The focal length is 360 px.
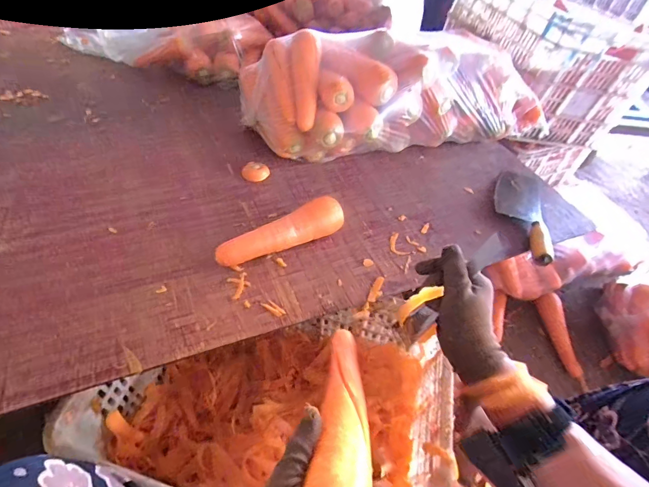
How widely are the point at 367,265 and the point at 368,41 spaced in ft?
1.409

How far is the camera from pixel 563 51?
2.453 feet

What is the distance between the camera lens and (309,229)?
1.819 ft

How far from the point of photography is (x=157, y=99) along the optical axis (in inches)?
32.40

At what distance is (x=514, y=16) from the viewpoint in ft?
2.720

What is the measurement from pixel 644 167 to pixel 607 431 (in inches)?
60.46

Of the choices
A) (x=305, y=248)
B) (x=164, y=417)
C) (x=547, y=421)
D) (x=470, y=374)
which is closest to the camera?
(x=547, y=421)

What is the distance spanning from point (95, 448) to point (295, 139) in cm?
57.2

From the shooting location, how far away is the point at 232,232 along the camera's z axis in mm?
587

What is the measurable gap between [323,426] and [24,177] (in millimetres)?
660

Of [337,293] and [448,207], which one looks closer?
[337,293]

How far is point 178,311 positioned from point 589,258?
0.961 m

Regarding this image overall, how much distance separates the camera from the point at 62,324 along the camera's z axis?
454 millimetres

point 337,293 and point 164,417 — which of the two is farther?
point 164,417

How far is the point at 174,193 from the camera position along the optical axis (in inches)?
24.62

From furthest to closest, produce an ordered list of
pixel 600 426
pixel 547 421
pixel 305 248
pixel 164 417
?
pixel 164 417 → pixel 305 248 → pixel 600 426 → pixel 547 421

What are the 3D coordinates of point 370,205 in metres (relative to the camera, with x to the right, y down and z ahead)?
(0.086, -0.071, 0.665)

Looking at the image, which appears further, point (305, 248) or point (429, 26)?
point (429, 26)

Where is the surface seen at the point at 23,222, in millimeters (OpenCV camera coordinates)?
(-467, -32, 555)

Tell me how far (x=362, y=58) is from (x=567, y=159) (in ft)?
2.495

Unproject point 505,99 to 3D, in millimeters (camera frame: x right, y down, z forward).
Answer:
(357, -283, 706)

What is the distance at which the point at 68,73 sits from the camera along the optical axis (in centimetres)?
87.4

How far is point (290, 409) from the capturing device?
0.634m
